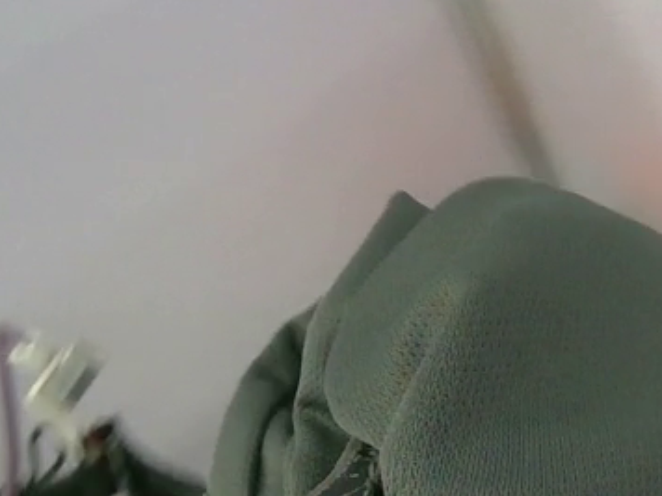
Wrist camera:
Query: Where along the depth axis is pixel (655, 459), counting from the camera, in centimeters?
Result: approx. 9.7cm
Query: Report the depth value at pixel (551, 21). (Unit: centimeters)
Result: approx. 74.6cm
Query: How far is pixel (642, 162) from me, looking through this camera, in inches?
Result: approx. 29.1in
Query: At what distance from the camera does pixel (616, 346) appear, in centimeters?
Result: approx. 11.3cm
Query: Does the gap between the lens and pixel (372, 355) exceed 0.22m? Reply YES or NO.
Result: NO
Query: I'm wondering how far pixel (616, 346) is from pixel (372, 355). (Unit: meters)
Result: approx. 0.037m
